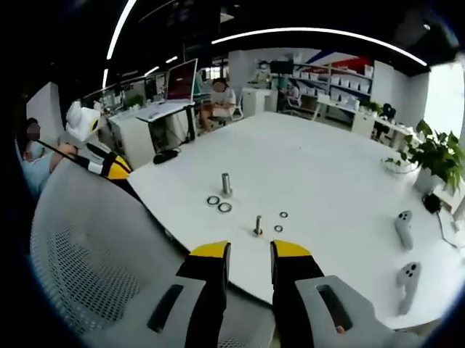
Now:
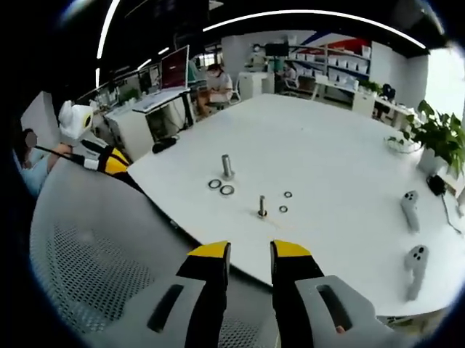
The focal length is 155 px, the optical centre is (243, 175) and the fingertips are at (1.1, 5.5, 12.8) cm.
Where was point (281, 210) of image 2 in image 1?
[276, 229]
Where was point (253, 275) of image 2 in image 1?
[249, 292]
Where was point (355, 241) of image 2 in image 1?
[347, 259]
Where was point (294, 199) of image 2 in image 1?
[290, 219]
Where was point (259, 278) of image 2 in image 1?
[254, 295]
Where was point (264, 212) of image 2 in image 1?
[260, 230]
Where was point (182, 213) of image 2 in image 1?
[179, 226]
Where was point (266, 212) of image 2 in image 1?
[261, 231]
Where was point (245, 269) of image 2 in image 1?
[241, 284]
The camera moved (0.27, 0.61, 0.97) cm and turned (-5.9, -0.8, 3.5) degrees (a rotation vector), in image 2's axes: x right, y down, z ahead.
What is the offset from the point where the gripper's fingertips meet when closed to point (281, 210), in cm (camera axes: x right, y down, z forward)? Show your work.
In image 1: (276, 229)
Lens distortion: small
Corrected for the turn = (276, 229) rotated by (5.9, 0.8, -3.5) degrees = (280, 210)
Parallax in x = 280 − 281 = -1 px, too small to triangulate
Depth by eye ≈ 31.8 cm
Right of the camera ≈ 8.0 cm
Down from the camera ≈ 7.6 cm
Offset = (right, down, depth) − fingertips = (8.0, 7.6, 31.8) − (1.1, 5.5, 12.8) = (6.9, 2.1, 19.0) cm
Between the fingers? no
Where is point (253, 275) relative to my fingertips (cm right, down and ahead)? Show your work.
In image 1: (249, 292)
Lens distortion: too large to triangulate
Depth by eye ≈ 21.7 cm
Right of the camera ≈ 1.5 cm
Down from the camera ≈ 16.8 cm
Offset = (right, down, depth) − fingertips = (1.5, 16.8, 21.7) − (1.1, 5.5, 12.8) = (0.4, 11.3, 8.9) cm
Between the fingers? no
